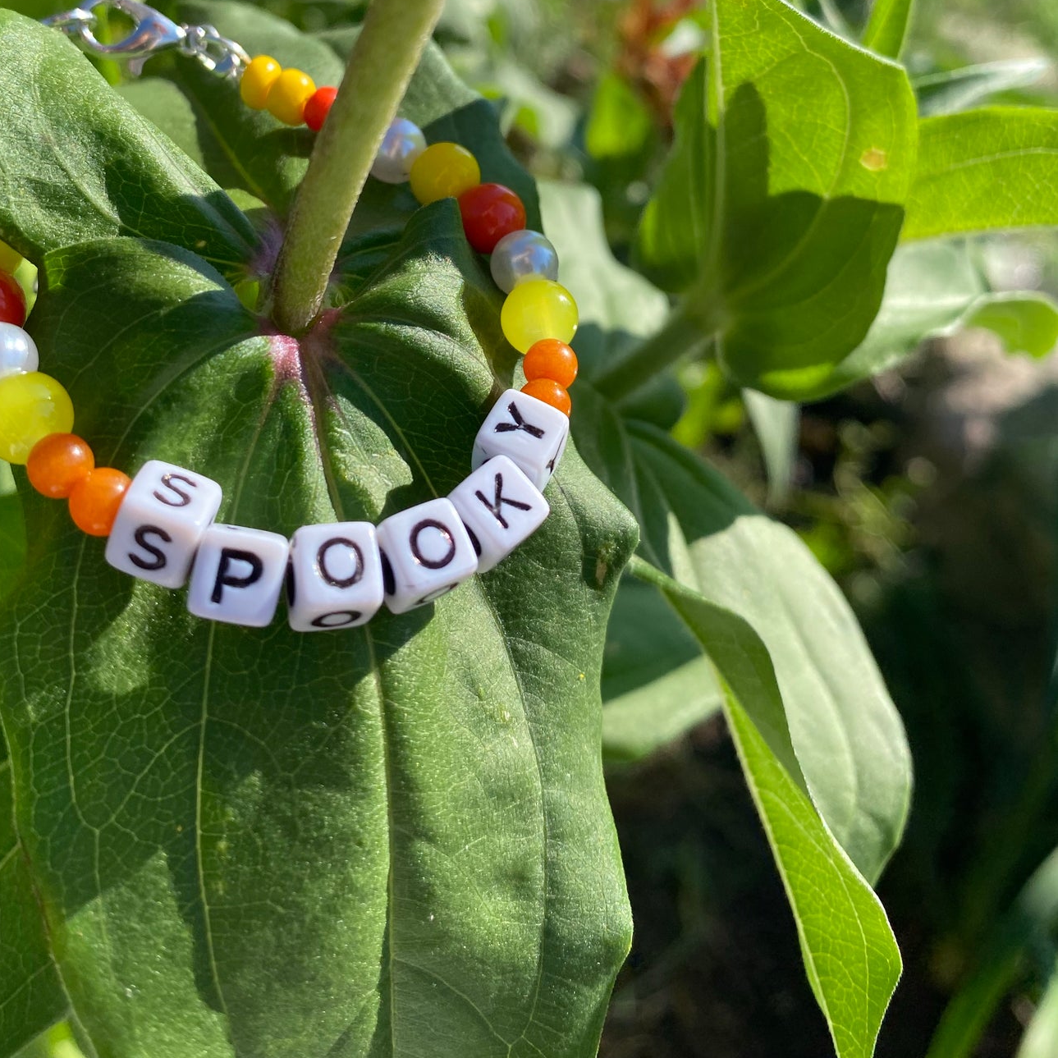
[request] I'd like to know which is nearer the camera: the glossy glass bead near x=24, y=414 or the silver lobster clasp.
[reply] glossy glass bead
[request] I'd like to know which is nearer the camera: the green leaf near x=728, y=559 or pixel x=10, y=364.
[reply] pixel x=10, y=364
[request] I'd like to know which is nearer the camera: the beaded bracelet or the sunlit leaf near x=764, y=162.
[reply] beaded bracelet
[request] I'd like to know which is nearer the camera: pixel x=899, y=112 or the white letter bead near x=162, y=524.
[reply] white letter bead near x=162, y=524
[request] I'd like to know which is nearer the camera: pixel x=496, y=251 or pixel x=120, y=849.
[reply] pixel x=120, y=849
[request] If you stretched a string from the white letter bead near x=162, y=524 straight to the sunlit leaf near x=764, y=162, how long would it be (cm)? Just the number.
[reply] 8.1
